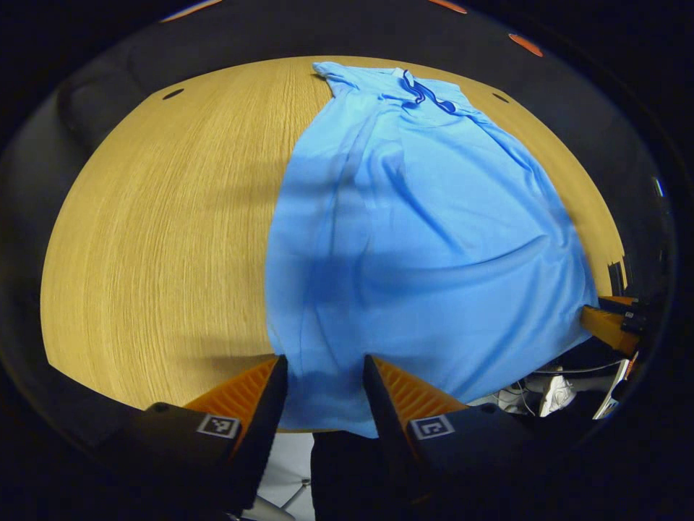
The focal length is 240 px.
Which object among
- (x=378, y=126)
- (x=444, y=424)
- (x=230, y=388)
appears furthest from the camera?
(x=378, y=126)

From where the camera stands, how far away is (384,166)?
0.182 m

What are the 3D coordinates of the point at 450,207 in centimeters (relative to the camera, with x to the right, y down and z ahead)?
(8.7, -5.0, 17.7)

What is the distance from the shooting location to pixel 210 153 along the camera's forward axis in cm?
18.8

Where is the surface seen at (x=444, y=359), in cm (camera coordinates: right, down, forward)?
(7.1, 7.8, 13.9)

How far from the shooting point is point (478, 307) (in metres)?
0.153

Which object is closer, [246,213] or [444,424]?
[444,424]

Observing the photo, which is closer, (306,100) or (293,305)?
(293,305)

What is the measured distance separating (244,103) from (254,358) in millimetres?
352

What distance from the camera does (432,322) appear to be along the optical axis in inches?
5.79

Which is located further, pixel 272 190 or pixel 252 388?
pixel 272 190

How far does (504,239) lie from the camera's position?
0.173 meters

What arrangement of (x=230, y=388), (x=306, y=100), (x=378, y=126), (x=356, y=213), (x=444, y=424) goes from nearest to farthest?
1. (x=444, y=424)
2. (x=230, y=388)
3. (x=356, y=213)
4. (x=378, y=126)
5. (x=306, y=100)

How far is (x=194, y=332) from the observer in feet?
0.427

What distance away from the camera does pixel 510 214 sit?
0.606ft

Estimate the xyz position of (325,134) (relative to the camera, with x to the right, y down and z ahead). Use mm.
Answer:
(-18, -140, 196)

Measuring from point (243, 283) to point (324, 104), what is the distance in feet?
0.861

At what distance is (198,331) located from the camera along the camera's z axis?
13.1 cm

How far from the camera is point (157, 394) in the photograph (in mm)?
107

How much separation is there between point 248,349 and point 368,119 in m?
0.263

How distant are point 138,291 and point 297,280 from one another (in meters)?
0.141

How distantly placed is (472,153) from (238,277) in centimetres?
27.2

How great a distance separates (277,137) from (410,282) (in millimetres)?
204
